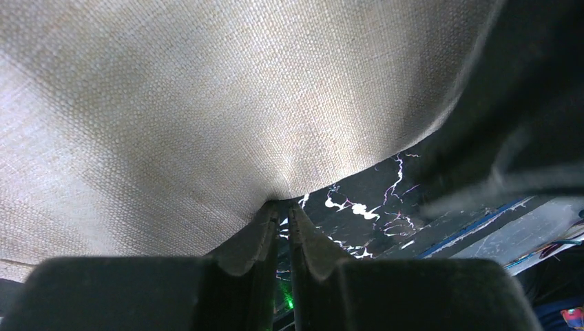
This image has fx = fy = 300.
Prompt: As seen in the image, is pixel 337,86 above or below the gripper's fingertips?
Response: Above.

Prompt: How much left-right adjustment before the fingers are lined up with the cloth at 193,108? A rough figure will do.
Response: Left by 3 centimeters.

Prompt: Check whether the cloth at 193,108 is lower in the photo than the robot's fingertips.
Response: No.

